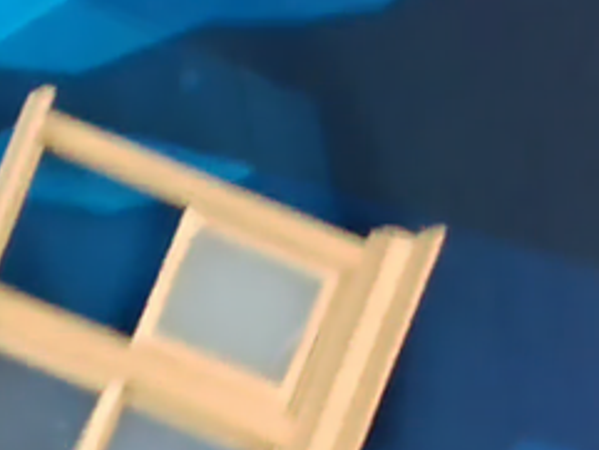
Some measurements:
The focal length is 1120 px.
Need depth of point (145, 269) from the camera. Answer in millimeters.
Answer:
396 millimeters.
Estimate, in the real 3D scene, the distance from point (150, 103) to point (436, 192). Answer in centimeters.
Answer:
10.7 centimeters.
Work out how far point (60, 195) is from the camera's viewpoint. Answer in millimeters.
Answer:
390 millimeters.
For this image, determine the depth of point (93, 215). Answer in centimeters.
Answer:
39.2 centimeters.
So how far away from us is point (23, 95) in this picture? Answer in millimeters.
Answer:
386 millimeters.
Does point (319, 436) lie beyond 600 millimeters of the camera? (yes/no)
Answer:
No.
